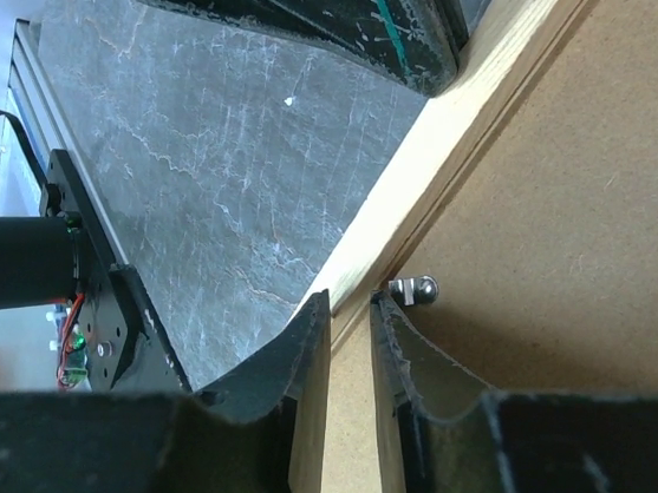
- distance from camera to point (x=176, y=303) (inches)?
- Approximately 11.2 inches.
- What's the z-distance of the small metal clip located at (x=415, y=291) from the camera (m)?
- The depth is 0.143 meters.
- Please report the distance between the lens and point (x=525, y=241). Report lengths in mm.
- 119 millimeters or so.
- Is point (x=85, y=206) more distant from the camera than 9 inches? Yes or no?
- Yes
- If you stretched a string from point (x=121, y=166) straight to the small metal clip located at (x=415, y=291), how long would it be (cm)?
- About 25.9 centimeters apart.
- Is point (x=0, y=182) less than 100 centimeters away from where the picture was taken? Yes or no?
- Yes
